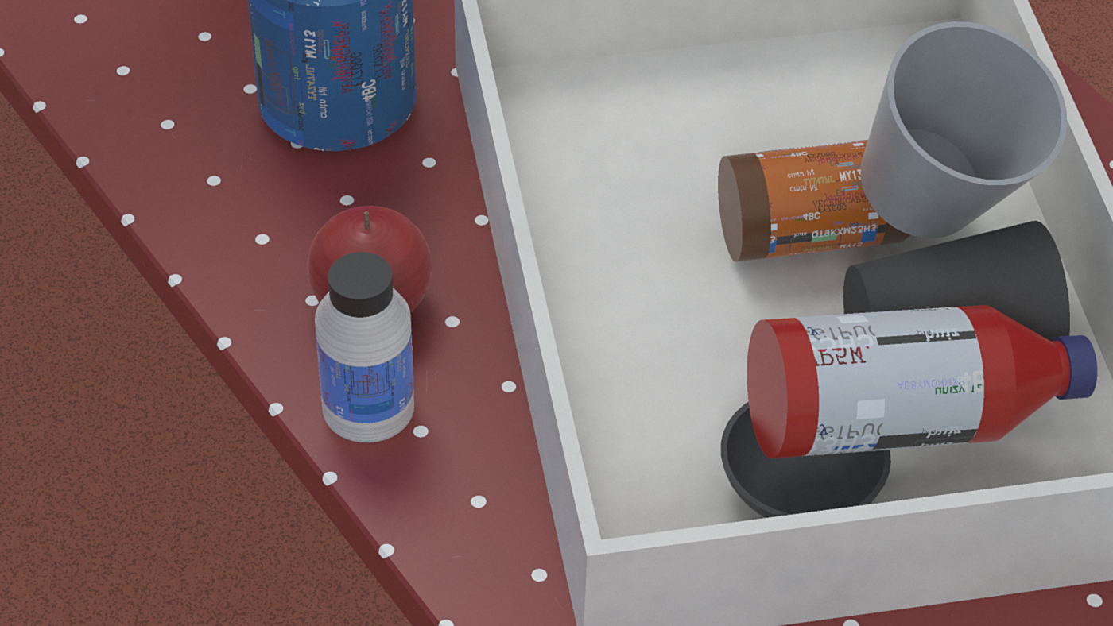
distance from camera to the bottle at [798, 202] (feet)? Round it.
4 feet

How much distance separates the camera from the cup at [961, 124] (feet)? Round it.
4 feet

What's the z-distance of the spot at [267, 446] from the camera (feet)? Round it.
7 feet

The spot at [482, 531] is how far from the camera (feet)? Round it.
4 feet

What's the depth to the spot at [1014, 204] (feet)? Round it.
4 feet

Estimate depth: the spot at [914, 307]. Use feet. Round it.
4 feet

